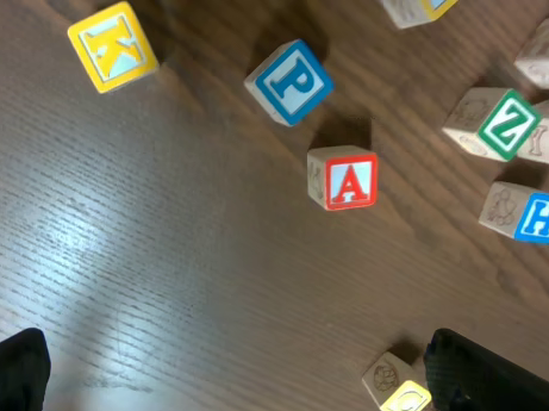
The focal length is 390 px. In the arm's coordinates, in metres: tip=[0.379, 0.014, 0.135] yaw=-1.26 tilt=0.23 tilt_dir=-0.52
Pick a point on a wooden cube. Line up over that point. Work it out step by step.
Wooden cube: pixel (343, 164)
Where the gripper would land: (191, 201)
Error right in the picture ≈ 0.079 m
Error up in the picture ≈ 0.026 m
Picture right, in the arm's axes = (cos(yaw), sin(yaw)) = (cos(-1.26), sin(-1.26)) = (0.306, -0.952)
Picture up, in the arm's axes = (-sin(yaw), cos(yaw)) = (0.952, 0.306)
Move = error right × picture right + error up × picture up = 0.079 × (0.306, -0.952) + 0.026 × (0.952, 0.306) = (0.049, -0.067) m
Target = tip + move = (0.379, 0.014) + (0.049, -0.067) = (0.428, -0.053) m
Length of the move = √(0.049² + (-0.067)²) = 0.083 m
Already lined up (within 0.02 m)? 0.083 ≥ 0.02, so no
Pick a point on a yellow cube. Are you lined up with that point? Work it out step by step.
Yellow cube: pixel (107, 37)
Where the gripper would land: (191, 201)
Error right in the picture ≈ -0.037 m
Error up in the picture ≈ 0.083 m
Picture right, in the arm's axes = (cos(yaw), sin(yaw)) = (cos(-1.26), sin(-1.26)) = (0.306, -0.952)
Picture up, in the arm's axes = (-sin(yaw), cos(yaw)) = (0.952, 0.306)
Move = error right × picture right + error up × picture up = -0.037 × (0.306, -0.952) + 0.083 × (0.952, 0.306) = (0.068, 0.061) m
Target = tip + move = (0.379, 0.014) + (0.068, 0.061) = (0.447, 0.075) m
Length of the move = √(0.068² + 0.061²) = 0.091 m
Lined up (within 0.02 m)? 0.091 ≥ 0.02, so no
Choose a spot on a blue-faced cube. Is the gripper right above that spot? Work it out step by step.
Blue-faced cube: pixel (287, 83)
Where the gripper would land: (191, 201)
Error right in the picture ≈ 0.045 m
Error up in the picture ≈ 0.066 m
Picture right, in the arm's axes = (cos(yaw), sin(yaw)) = (cos(-1.26), sin(-1.26)) = (0.306, -0.952)
Picture up, in the arm's axes = (-sin(yaw), cos(yaw)) = (0.952, 0.306)
Move = error right × picture right + error up × picture up = 0.045 × (0.306, -0.952) + 0.066 × (0.952, 0.306) = (0.077, -0.023) m
Target = tip + move = (0.379, 0.014) + (0.077, -0.023) = (0.456, -0.009) m
Length of the move = √(0.077² + (-0.023)²) = 0.080 m
Lined up (within 0.02 m)? 0.080 ≥ 0.02, so no
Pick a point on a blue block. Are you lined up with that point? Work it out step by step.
Blue block: pixel (547, 207)
Where the gripper would land: (191, 201)
Error right in the picture ≈ 0.213 m
Error up in the picture ≈ -0.001 m
Picture right, in the arm's axes = (cos(yaw), sin(yaw)) = (cos(-1.26), sin(-1.26)) = (0.306, -0.952)
Picture up, in the arm's axes = (-sin(yaw), cos(yaw)) = (0.952, 0.306)
Move = error right × picture right + error up × picture up = 0.213 × (0.306, -0.952) + (-0.001) × (0.952, 0.306) = (0.064, -0.203) m
Target = tip + move = (0.379, 0.014) + (0.064, -0.203) = (0.443, -0.189) m
Length of the move = √(0.064² + (-0.203)²) = 0.213 m
Lined up (within 0.02 m)? 0.213 ≥ 0.02, so no
